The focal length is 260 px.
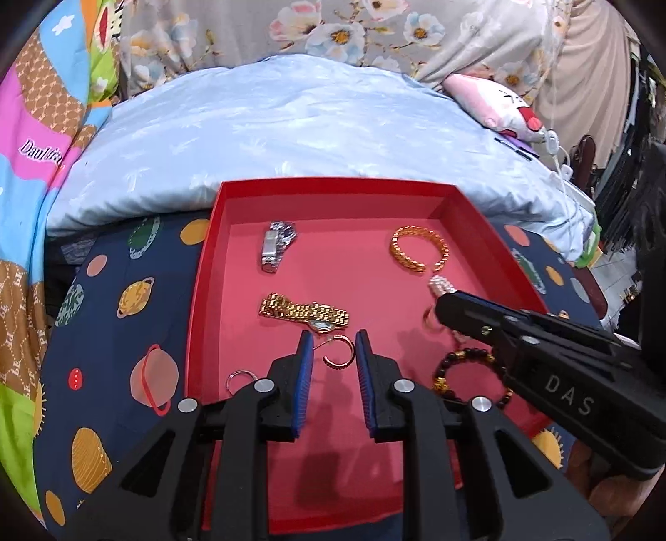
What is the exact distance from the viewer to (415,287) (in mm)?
211

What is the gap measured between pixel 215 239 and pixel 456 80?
1065mm

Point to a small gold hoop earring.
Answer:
(339,354)

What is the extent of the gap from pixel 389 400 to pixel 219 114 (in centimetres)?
46.3

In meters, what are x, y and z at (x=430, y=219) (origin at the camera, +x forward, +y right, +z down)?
(0.276, 0.111, -0.058)

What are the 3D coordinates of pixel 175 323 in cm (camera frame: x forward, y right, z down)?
(16.2, -11.7, 4.0)

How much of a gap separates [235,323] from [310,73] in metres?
0.842

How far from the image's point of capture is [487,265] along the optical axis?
21.2cm

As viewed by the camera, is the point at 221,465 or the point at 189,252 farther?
the point at 189,252

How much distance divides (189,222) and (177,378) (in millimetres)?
162

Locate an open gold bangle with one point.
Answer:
(421, 248)

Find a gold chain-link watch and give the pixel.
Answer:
(304,314)

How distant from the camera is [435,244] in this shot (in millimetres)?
249

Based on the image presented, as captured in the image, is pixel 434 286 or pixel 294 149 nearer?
pixel 434 286

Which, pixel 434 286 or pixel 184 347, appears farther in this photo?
pixel 434 286

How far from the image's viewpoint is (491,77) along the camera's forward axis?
2.301 feet

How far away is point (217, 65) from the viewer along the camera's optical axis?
64.1 cm

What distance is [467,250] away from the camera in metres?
0.239

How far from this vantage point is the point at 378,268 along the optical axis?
220mm

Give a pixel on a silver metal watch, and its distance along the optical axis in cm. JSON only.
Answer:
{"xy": [277, 246], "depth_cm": 20.7}

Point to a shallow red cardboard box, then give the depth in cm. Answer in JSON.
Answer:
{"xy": [217, 233], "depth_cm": 17.8}

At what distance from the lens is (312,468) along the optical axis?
115 mm
